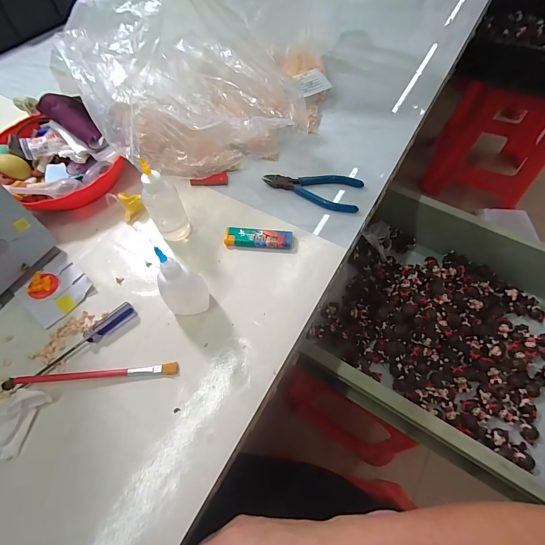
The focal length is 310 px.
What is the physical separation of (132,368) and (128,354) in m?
0.018

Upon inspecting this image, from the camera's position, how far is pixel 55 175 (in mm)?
396

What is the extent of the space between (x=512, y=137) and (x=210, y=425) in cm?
176.5

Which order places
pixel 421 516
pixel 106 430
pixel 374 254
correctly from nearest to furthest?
pixel 421 516 → pixel 106 430 → pixel 374 254

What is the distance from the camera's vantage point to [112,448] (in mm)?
270

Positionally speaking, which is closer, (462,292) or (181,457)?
(181,457)

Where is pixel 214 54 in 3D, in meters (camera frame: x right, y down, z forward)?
(-0.069, -0.258, 0.369)

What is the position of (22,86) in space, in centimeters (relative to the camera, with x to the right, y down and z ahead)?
(-43.6, -32.4, 54.4)

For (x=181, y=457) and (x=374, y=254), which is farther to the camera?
(x=374, y=254)

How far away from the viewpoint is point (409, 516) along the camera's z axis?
0.833 feet

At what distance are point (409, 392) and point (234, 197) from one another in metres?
0.439

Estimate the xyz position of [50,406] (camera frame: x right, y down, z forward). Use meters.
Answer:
(-0.202, 0.122, 0.283)

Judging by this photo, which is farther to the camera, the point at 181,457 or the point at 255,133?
the point at 255,133

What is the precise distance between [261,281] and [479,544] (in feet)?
0.906

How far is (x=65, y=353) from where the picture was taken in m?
0.308

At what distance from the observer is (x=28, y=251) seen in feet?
1.103

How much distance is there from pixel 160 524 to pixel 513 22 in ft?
4.973

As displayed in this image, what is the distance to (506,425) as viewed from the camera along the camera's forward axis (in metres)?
0.522

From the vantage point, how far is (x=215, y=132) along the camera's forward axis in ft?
1.071

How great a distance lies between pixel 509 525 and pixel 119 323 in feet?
1.237

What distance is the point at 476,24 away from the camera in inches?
25.36

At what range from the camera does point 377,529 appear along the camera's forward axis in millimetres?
242

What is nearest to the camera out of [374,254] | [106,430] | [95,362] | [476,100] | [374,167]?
[106,430]
